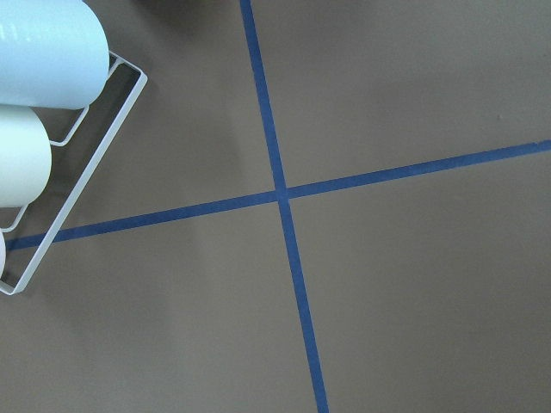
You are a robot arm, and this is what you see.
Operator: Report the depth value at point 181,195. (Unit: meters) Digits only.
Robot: 0.362
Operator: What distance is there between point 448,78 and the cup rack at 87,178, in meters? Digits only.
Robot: 0.336
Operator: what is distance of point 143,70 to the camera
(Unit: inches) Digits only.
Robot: 14.3
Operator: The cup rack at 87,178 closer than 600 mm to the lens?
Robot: Yes.
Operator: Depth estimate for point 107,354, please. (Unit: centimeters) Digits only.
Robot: 36.3
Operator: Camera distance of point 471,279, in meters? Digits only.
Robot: 0.353
